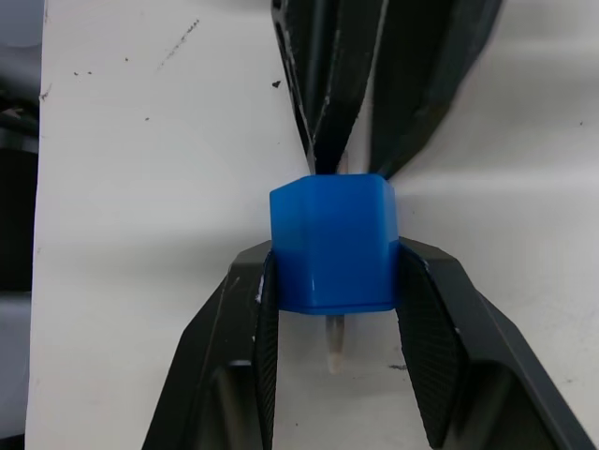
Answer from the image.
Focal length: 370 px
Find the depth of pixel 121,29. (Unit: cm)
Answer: Around 11.2 cm.
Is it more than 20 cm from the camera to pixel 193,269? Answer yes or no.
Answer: No.
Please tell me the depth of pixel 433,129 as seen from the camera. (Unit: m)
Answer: Around 0.077 m.
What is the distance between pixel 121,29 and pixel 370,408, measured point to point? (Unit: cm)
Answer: Around 13.0 cm.
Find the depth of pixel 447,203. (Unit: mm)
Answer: Around 100 mm.
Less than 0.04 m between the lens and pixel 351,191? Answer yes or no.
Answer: No.
